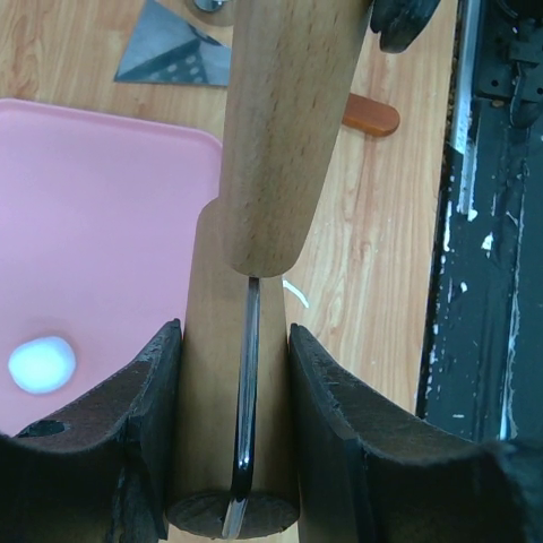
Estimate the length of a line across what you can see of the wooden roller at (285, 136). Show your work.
Real size ≈ 2.1 cm
Endpoints: (225, 132), (335, 140)
Apparent size = √((335 - 225)² + (140 - 132)²) = 110 px
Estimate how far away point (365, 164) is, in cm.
41.4
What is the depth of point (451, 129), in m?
0.422
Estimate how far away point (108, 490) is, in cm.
5.7
